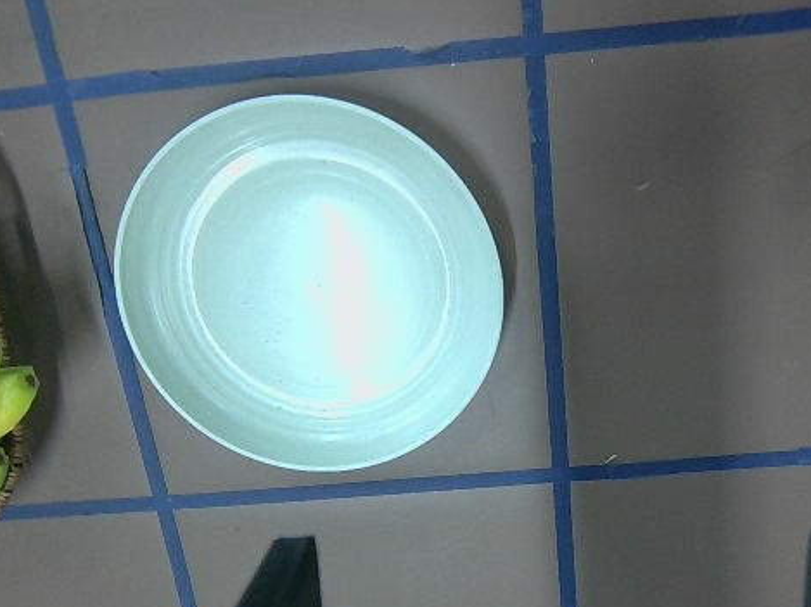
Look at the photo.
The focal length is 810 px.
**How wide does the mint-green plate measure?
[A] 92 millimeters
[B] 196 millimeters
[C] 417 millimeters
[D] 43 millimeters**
B

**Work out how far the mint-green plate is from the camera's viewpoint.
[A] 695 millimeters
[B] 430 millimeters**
B

